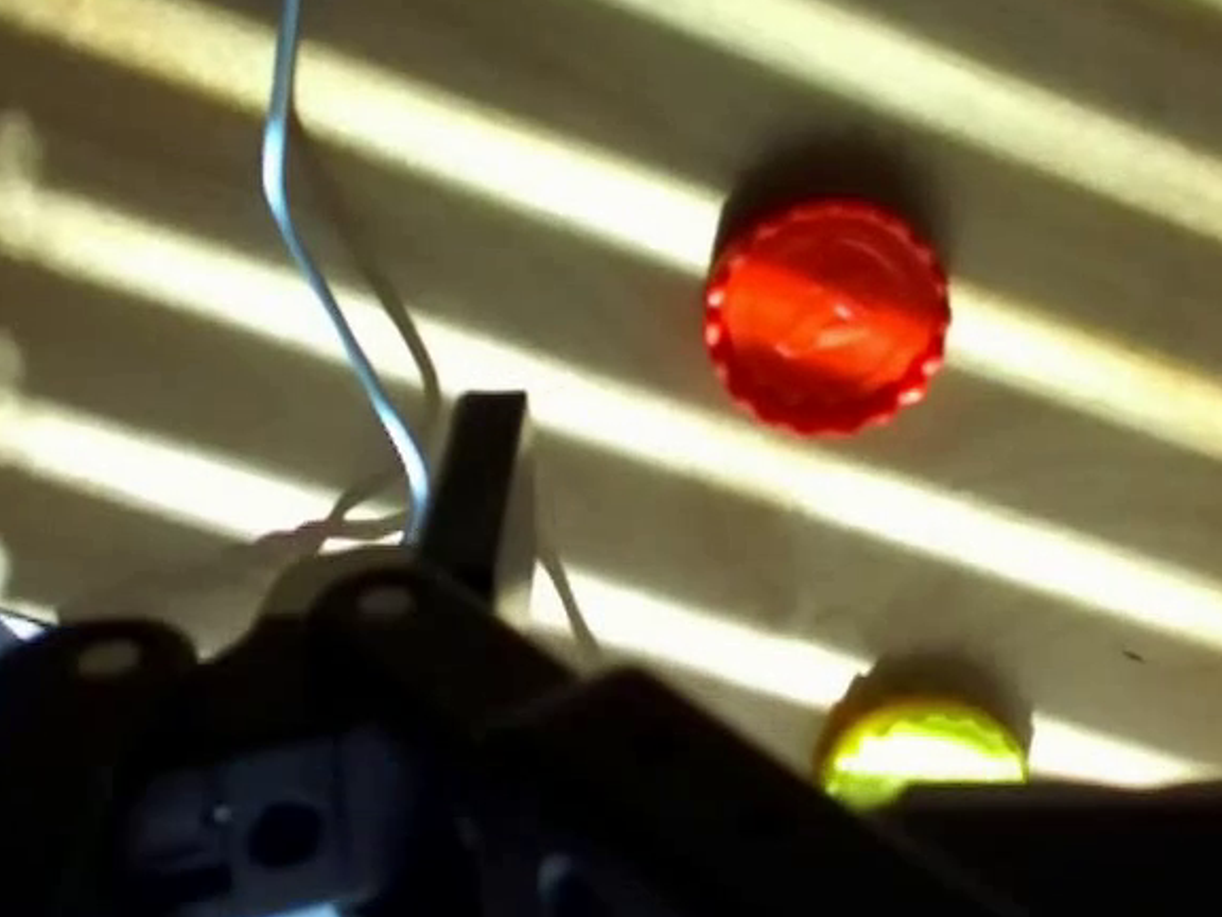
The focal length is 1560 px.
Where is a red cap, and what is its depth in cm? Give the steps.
Location: (830, 285)
Opposite edges: (705, 317), (947, 317)
Size in pixels = 947 - 705 = 242 px
Actual size ~ 3.1 cm
Distance from the camera = focal length * actual size / size in pixels = 1560 * 3.1 / 242 = 20.0 cm
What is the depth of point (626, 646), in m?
0.213
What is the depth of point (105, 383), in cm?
19.4
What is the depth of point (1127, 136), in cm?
19.8
